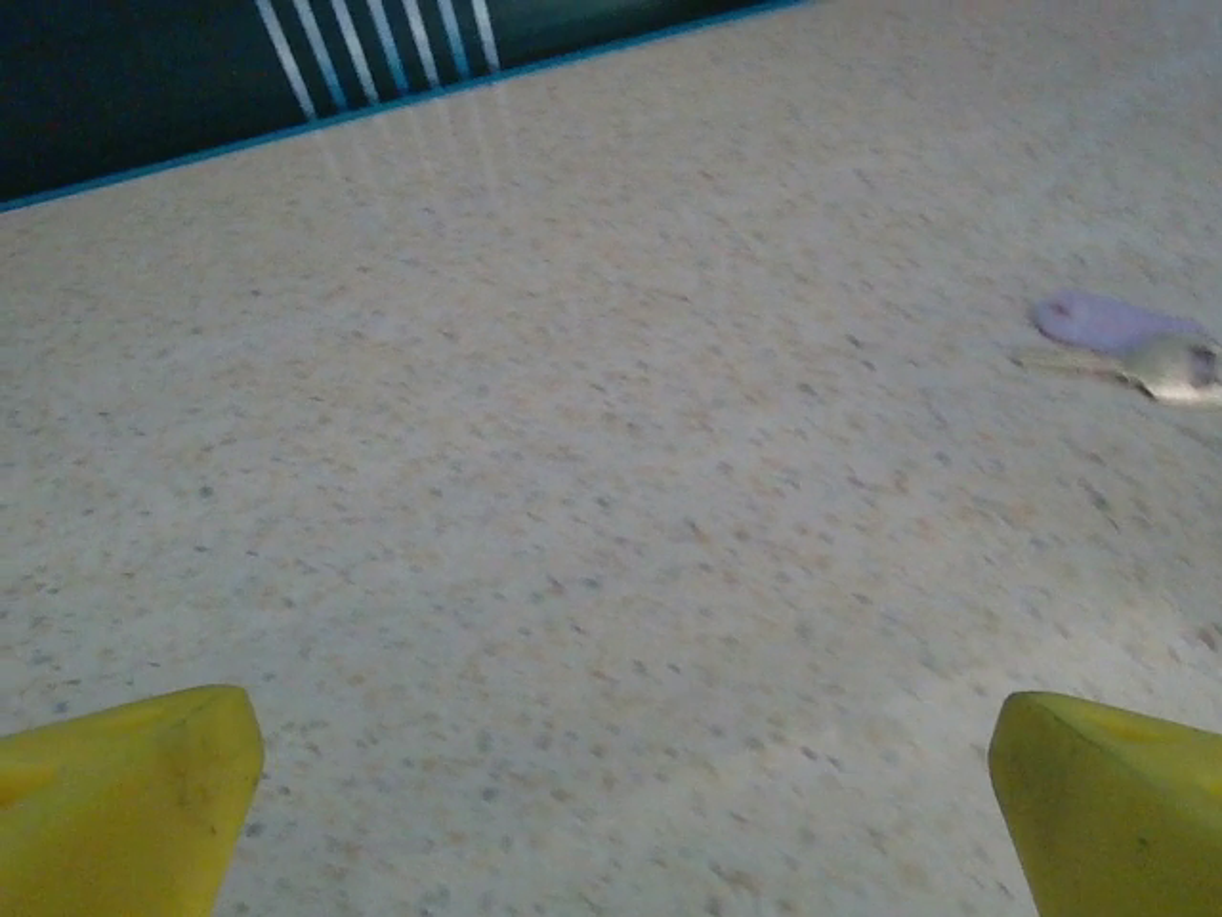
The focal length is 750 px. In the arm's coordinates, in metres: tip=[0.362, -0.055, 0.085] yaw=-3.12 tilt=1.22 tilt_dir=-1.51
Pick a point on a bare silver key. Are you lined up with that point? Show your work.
Bare silver key: pixel (1173, 367)
Going straight down, the gripper lands at: (661, 879)
Error right in the picture ≈ 0.155 m
Error up in the picture ≈ 0.129 m
Picture right, in the arm's axes = (cos(yaw), sin(yaw)) = (cos(-3.12), sin(-3.12)) = (-1.000, -0.022)
Picture up, in the arm's axes = (-sin(yaw), cos(yaw)) = (0.022, -1.000)
Move = error right × picture right + error up × picture up = 0.155 × (-1.000, -0.022) + 0.129 × (0.022, -1.000) = (-0.152, -0.132) m
Goal = tip + move = (0.362, -0.055) + (-0.152, -0.132) = (0.210, -0.187) m
Length of the move = √((-0.152)² + (-0.132)²) = 0.201 m
Lined up (within 0.02 m)? 0.201 ≥ 0.02, so no
